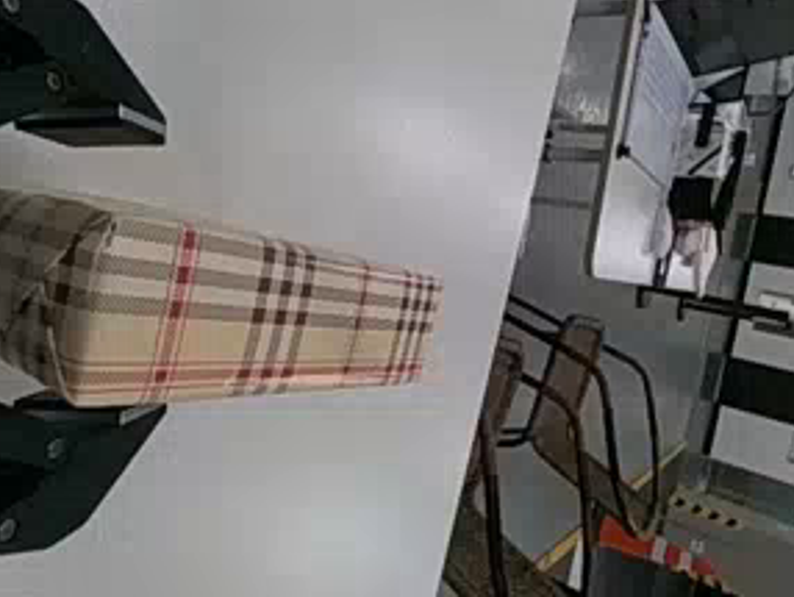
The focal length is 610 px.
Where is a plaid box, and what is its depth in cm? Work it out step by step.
Position in the image: (142, 306)
Opposite edges: (154, 402), (182, 221)
Size in pixels = √((182 - 154)² + (402 - 221)²) = 183 px
True size ≈ 3.1 cm
Depth = focal length · true size / size in pixels = 610 · 3.1 / 183 = 10.3 cm
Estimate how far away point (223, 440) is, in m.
0.253
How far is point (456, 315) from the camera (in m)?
0.401
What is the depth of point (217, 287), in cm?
10.9
